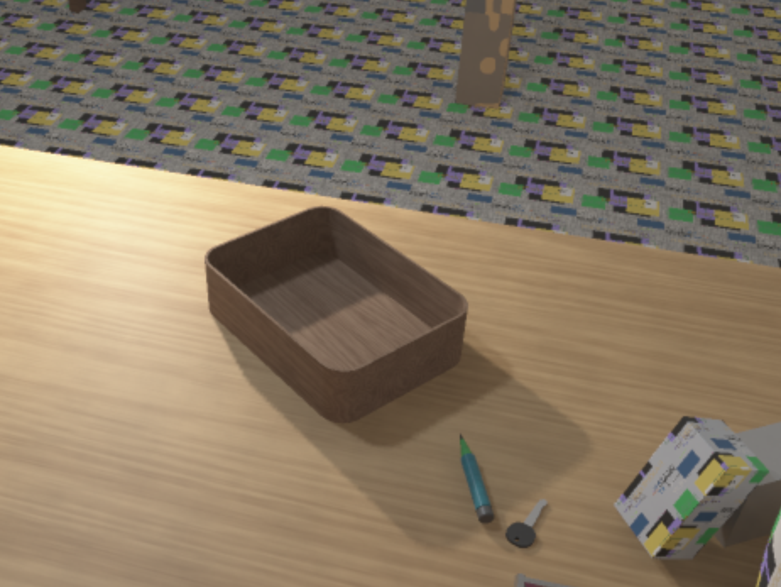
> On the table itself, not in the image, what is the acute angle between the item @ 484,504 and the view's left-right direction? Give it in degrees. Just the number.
80
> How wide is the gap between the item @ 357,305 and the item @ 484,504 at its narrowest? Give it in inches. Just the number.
3
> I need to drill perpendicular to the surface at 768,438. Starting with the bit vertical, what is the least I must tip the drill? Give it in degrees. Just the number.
0
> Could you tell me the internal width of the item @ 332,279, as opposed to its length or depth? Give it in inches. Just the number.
6
